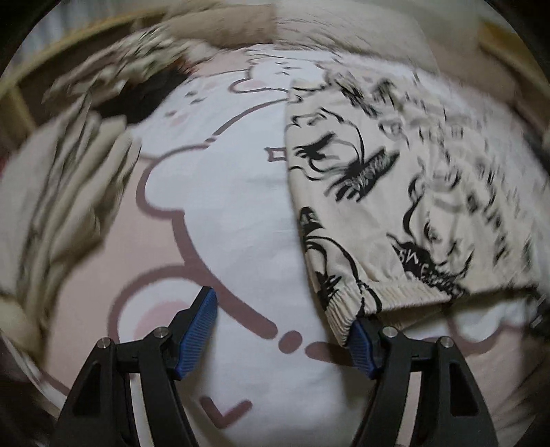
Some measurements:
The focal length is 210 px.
From the viewpoint of this photo, the surface at (349, 167) is 17.3 cm away.
Given the bear-print bedsheet at (234, 213) and the surface at (255, 288), the farther one from the lens is the bear-print bedsheet at (234, 213).
Measured in 3D, the distance from the surface at (418, 328) to the bear-print bedsheet at (234, 213) is 15.7 cm.
